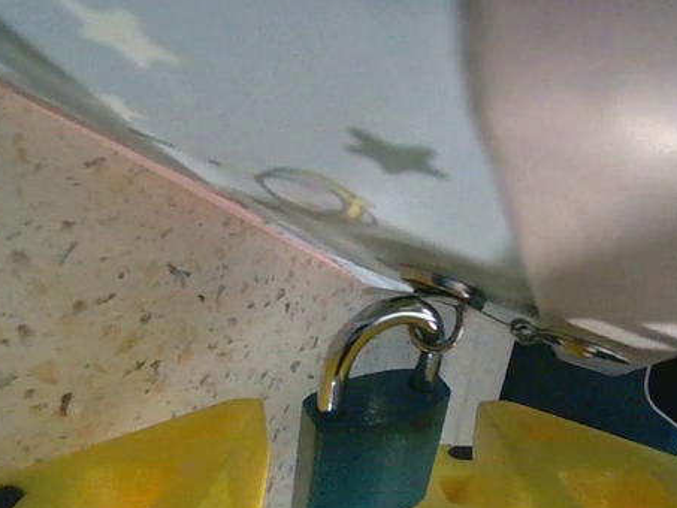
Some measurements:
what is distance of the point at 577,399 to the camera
64 centimeters
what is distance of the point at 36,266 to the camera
8 centimeters
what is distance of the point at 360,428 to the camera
9 centimeters
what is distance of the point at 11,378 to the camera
8 centimeters
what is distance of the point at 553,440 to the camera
8 centimeters
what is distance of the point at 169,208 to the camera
9 centimeters
